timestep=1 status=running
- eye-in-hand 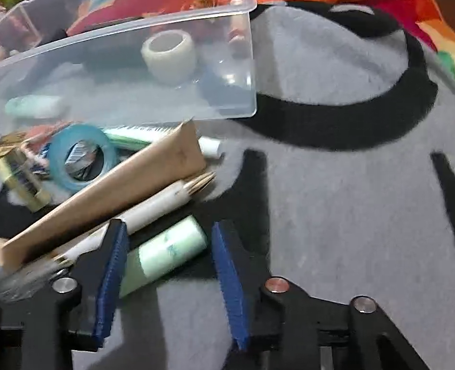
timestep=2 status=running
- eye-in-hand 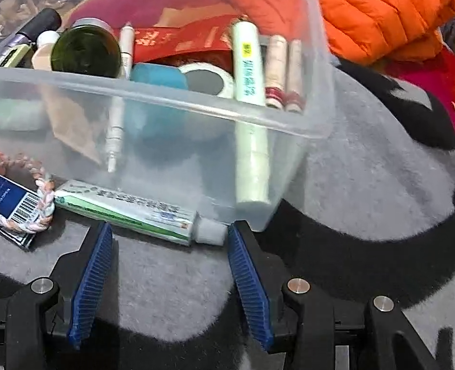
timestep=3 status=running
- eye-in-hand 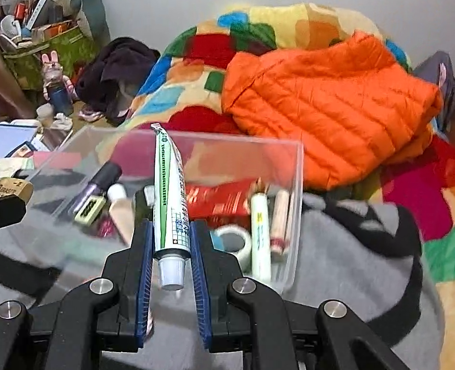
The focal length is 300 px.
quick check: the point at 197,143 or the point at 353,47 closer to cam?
the point at 197,143

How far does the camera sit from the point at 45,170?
10.6 in

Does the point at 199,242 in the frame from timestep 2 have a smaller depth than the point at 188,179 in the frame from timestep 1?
yes

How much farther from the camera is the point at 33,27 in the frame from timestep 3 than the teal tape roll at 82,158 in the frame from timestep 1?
47.6 in

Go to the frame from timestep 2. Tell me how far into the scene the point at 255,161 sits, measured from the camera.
3.6 in

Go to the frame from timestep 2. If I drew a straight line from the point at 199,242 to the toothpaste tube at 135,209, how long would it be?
1.2 in

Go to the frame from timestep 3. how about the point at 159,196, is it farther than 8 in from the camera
no

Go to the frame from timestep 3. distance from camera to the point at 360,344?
2.4 in

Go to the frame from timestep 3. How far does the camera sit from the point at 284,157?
11.6 in

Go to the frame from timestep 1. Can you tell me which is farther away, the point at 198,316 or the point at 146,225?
the point at 146,225

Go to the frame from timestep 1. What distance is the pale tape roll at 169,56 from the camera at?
5.5 in

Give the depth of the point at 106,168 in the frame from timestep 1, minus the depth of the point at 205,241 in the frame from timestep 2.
1.2 in

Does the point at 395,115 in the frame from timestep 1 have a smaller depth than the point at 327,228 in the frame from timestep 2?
no

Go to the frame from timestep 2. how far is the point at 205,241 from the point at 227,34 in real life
5.0 in

